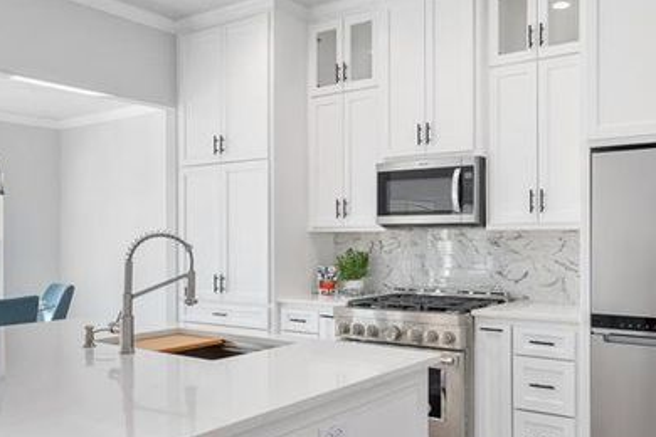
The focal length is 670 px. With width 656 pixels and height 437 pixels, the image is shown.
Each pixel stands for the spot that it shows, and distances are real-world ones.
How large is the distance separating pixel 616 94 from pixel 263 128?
2.39 m

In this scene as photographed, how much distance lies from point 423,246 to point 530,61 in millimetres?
1439

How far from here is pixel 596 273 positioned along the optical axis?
300 cm

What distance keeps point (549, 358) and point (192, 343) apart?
5.75 ft

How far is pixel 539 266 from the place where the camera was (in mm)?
3933

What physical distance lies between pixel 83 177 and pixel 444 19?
5162 mm

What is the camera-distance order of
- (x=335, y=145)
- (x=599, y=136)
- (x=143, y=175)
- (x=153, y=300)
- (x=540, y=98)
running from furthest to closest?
(x=143, y=175) → (x=153, y=300) → (x=335, y=145) → (x=540, y=98) → (x=599, y=136)

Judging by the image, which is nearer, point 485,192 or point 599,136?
point 599,136

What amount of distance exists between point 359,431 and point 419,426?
0.32 meters

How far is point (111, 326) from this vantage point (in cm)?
254

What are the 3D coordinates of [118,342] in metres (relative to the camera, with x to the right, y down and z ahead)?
(-0.72, 0.44, 2.48)

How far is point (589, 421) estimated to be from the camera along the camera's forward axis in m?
3.03

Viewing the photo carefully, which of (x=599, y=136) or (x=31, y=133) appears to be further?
(x=31, y=133)

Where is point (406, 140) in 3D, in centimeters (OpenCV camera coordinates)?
(51, -49, 412)

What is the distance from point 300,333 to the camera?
4.38 metres

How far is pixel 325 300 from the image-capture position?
4.34m

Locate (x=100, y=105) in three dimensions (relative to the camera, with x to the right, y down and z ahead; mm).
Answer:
(-2227, -1134, 7096)

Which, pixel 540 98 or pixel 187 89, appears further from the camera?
pixel 187 89

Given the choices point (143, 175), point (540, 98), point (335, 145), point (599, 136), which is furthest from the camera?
point (143, 175)

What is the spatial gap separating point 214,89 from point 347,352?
319 centimetres

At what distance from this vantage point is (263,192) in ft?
15.0

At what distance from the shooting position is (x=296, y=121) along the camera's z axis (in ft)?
15.3

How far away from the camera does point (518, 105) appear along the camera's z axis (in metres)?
3.66
